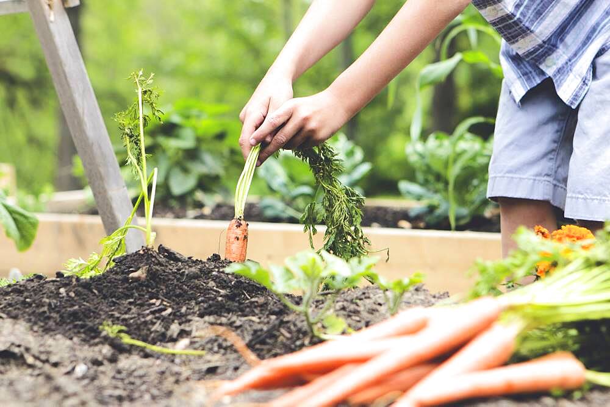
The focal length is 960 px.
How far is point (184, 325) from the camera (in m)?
1.014
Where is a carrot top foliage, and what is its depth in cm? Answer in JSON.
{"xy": [334, 205], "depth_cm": 119.2}
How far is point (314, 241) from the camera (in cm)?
169.9
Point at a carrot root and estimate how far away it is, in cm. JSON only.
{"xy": [236, 240], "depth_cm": 116.3}
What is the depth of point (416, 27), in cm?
111.3
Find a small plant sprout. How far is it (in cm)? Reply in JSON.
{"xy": [138, 163], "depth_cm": 120.3}
